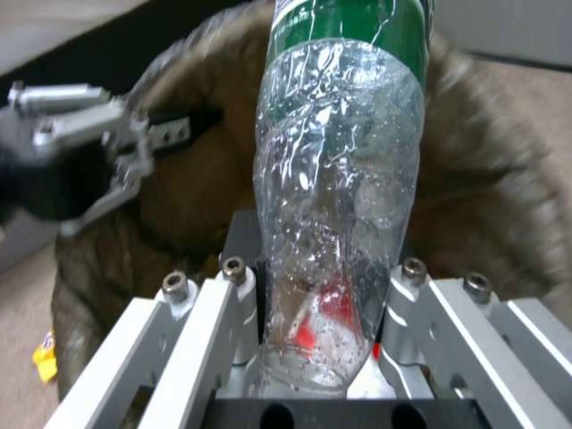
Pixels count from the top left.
(1) Estimate depth: the spot at column 27, row 391.
Solution: about 50.7 centimeters
(2) Order the spot at column 123, row 70 and the spot at column 28, row 56 by distance to the camera: which is closest?
Solution: the spot at column 28, row 56
(3) Let me know the depth of the spot at column 30, row 326.
Solution: about 59.3 centimeters
(4) Distance from the spot at column 37, row 288 to the spot at column 123, row 70?
Solution: about 43.3 centimeters
(5) What depth would a depth sensor at the camera report for the spot at column 558, row 150?
Solution: about 64.4 centimeters
(6) Let me check the distance from the spot at column 18, row 323 to the spot at column 27, row 391.
Solution: about 15.4 centimeters
(7) What's the z-distance of the spot at column 37, row 288 from the camera?
Solution: about 64.9 centimeters
